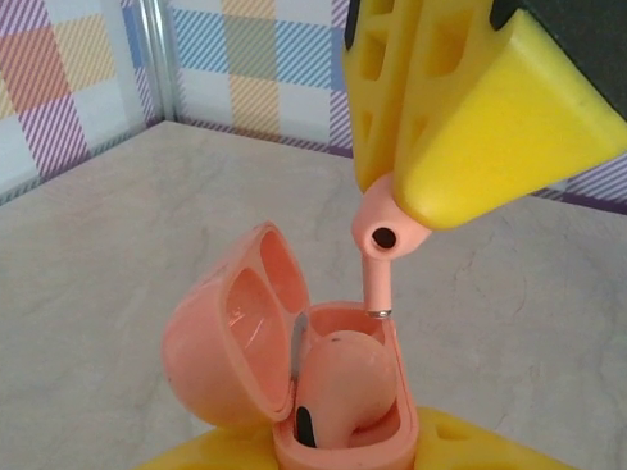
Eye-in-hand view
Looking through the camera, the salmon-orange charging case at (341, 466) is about 0.063 m away.
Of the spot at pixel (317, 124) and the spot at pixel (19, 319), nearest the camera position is the spot at pixel (19, 319).
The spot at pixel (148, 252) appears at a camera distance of 0.533 m.
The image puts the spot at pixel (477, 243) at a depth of 0.544 m.
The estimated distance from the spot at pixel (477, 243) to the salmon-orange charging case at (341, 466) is 0.513 m.
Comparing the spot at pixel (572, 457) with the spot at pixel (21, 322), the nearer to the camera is the spot at pixel (572, 457).
